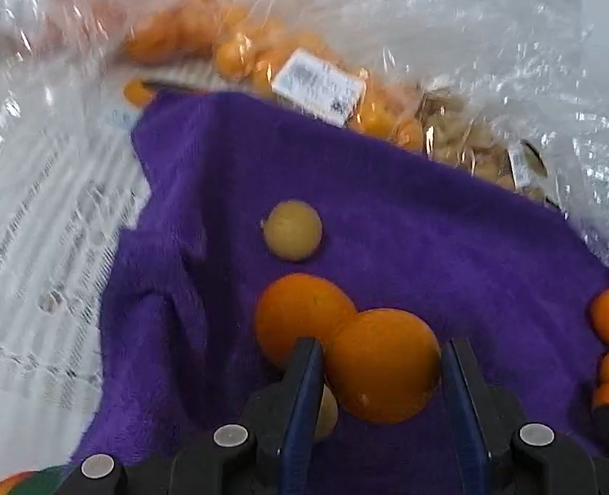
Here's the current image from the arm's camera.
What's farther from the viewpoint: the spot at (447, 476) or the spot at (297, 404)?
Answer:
the spot at (447, 476)
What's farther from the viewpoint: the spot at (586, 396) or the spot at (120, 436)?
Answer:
the spot at (586, 396)
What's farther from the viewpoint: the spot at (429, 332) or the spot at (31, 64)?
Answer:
the spot at (31, 64)
